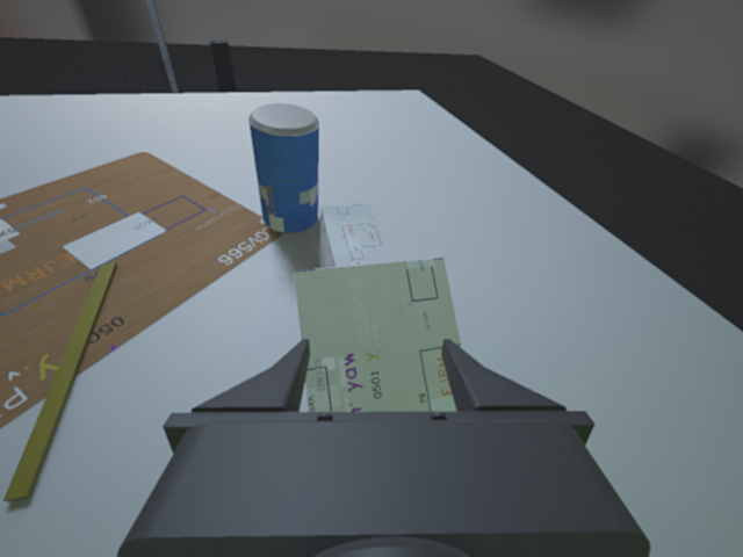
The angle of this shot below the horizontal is 47 degrees.
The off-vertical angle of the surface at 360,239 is 90 degrees.
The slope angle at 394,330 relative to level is 30 degrees.
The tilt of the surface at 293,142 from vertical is 0 degrees.
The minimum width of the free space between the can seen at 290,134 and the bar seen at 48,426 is 0.147 m.
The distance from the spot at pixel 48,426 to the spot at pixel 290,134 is 0.279 m.
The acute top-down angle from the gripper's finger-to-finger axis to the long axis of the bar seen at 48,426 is 77 degrees.
